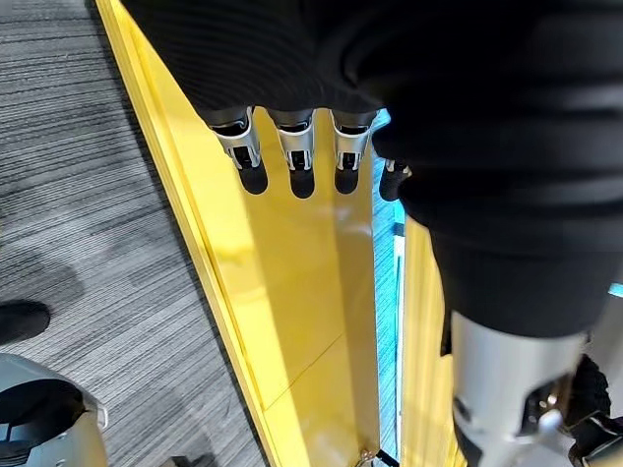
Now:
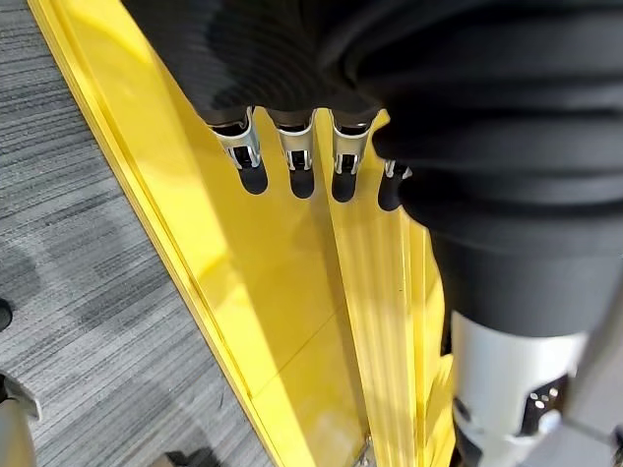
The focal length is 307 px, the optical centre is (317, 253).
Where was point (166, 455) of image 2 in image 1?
[172, 460]
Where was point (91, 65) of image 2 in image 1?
[165, 104]
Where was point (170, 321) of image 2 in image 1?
[190, 330]
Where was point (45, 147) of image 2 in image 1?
[97, 163]
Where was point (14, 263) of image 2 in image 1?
[57, 270]
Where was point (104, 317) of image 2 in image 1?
[132, 323]
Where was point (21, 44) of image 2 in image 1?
[84, 66]
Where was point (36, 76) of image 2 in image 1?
[95, 96]
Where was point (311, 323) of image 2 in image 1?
[323, 341]
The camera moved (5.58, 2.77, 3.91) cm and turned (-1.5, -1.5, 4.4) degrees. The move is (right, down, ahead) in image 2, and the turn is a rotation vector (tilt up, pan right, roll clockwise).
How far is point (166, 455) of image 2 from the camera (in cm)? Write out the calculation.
Same point in image 1: (172, 460)
Lens distortion: small
Corrected for the turn = (172, 460) rotated by (1.5, 1.5, -4.4) degrees = (200, 456)
Shift in x = 200 - 166 = 34 px
Pixels from centre = 200 - 317 = -117 px
Depth = (focal length * move right - pixels from centre * move ahead) / shift = (307 * 5.58 - (-117) * 3.91) / 34 = (1713.06 - (-457.47)) / 34 = 2170.53 / 34 = 63.8 cm
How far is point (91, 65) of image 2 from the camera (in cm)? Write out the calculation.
Same point in image 1: (165, 104)
Lens distortion: small
Corrected for the turn = (165, 104) rotated by (1.5, 1.5, -4.4) degrees = (162, 108)
Shift in x = 162 - 91 = 71 px
Pixels from centre = 162 - 317 = -155 px
Depth = (focal length * move right - pixels from centre * move ahead) / shift = (307 * 5.58 - (-155) * 3.91) / 71 = (1713.06 - (-606.05)) / 71 = 2319.11 / 71 = 32.7 cm
